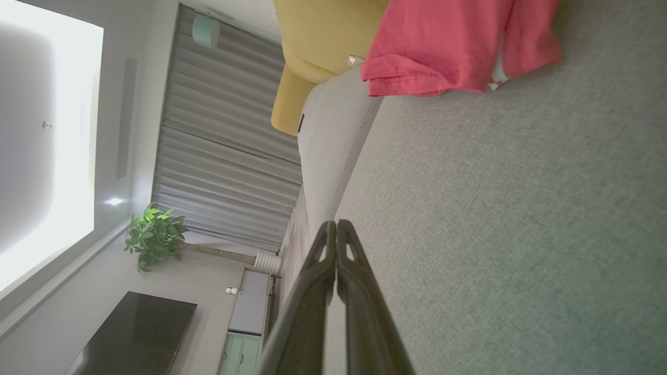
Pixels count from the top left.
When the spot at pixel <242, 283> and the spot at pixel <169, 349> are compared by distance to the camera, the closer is the spot at pixel <169, 349>.
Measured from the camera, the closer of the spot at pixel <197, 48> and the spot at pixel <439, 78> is the spot at pixel <439, 78>.
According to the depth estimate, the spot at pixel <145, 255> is 3.1 m from the camera.
